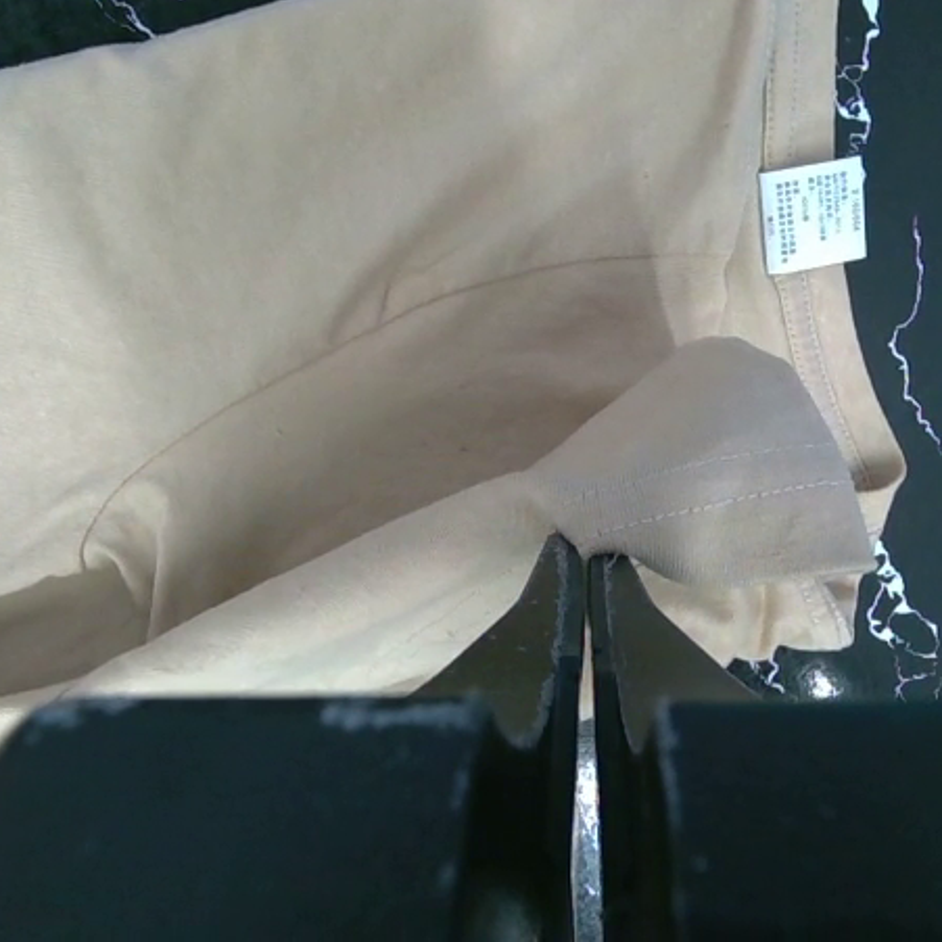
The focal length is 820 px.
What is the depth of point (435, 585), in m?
0.181
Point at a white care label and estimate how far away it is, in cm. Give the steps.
Pixel: (811, 201)
Endpoints: (763, 221), (863, 210)
Size in pixels = √((863 - 763)² + (221 - 210)²) = 101 px
Physical size ≈ 3.0 cm
Depth = focal length × physical size / size in pixels = 820 × 3.0 / 101 = 24.4 cm
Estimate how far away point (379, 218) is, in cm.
22.9
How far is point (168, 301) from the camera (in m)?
0.221
